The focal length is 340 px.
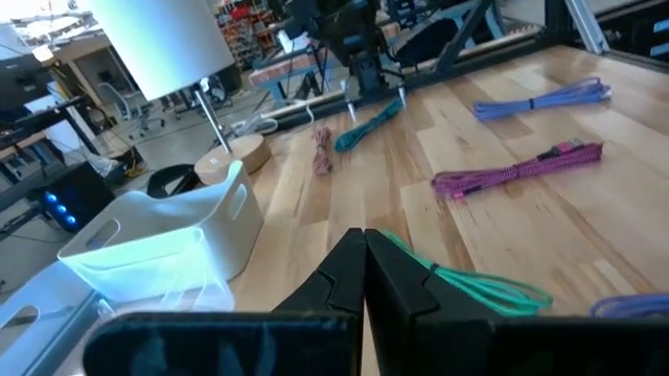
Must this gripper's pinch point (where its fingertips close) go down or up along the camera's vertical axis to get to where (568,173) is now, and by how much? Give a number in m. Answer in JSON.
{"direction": "up", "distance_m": 0.036}

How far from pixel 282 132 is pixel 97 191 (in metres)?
3.389

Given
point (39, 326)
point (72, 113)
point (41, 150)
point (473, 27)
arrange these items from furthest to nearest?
point (72, 113)
point (41, 150)
point (473, 27)
point (39, 326)

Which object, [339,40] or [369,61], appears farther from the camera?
[369,61]

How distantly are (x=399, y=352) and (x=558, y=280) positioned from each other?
22.6cm

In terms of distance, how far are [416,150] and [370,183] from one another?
89 millimetres

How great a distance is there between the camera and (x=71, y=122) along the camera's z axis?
3.751m

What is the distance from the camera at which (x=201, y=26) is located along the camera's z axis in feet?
1.672

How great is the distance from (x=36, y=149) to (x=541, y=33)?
4327 millimetres

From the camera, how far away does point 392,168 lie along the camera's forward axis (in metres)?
0.456

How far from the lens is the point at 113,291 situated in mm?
368

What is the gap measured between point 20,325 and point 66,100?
180.86 inches

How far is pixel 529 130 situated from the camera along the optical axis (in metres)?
0.423

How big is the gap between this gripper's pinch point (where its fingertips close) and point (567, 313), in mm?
189

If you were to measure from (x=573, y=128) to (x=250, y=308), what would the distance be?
410 mm

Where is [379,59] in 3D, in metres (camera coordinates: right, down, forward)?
(0.087, -0.266, 0.680)

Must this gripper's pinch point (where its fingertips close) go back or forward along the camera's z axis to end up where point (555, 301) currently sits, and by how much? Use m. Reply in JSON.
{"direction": "forward", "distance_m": 0.120}

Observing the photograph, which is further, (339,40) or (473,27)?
(473,27)

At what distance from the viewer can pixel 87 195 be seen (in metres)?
3.191

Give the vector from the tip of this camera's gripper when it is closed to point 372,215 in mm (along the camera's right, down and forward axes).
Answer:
(30, 8, 271)

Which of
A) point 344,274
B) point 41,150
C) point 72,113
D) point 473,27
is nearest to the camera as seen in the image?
point 344,274

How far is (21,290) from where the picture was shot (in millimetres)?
321

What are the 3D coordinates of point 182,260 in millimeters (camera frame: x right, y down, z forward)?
(-154, 69, 336)

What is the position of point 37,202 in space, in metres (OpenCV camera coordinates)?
(-2.708, 0.099, 3.025)

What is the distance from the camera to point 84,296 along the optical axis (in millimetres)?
366

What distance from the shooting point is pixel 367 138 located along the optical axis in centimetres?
57.0

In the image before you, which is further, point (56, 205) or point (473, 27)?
point (56, 205)
